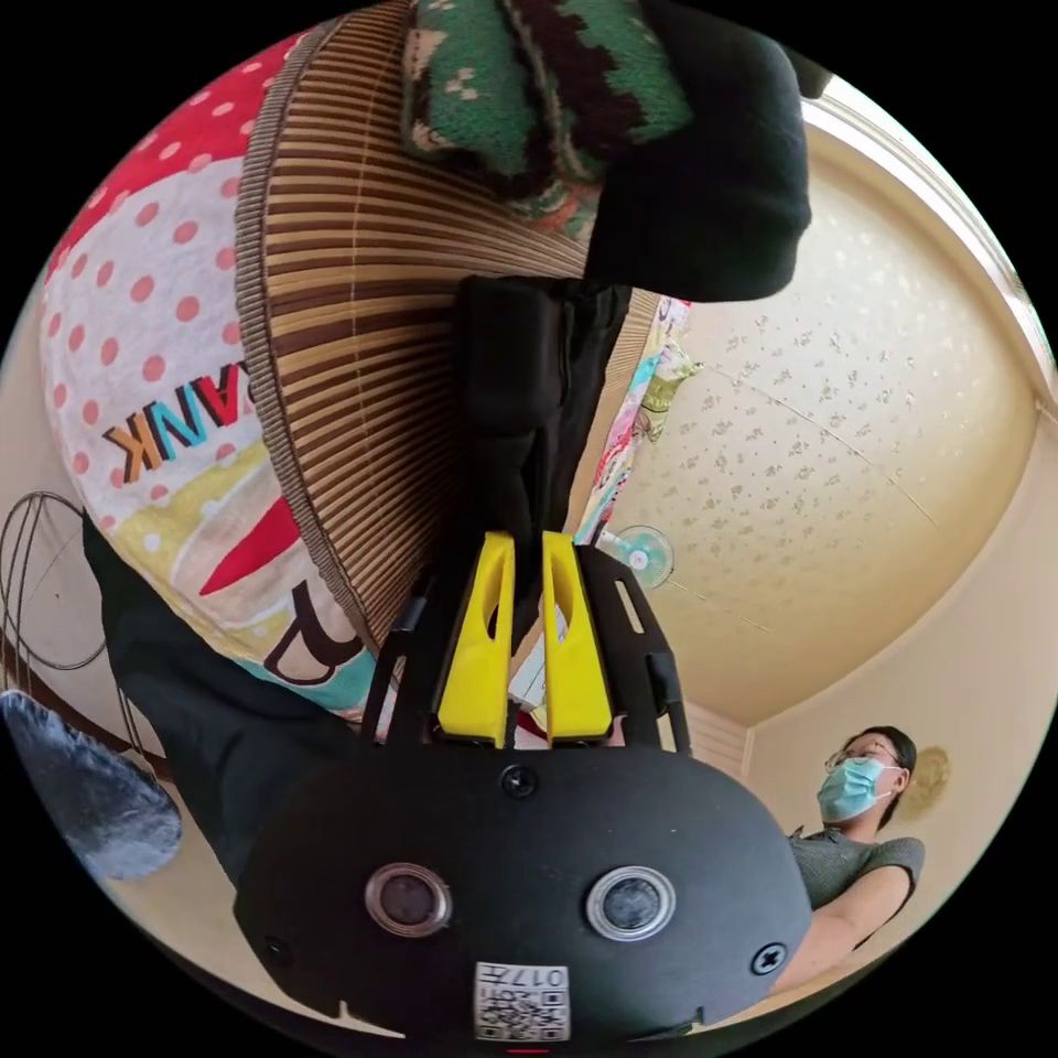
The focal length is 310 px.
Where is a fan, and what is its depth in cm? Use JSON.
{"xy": [640, 549], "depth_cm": 170.5}
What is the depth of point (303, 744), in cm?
17.2
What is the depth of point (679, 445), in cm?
152.3
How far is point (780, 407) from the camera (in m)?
1.128
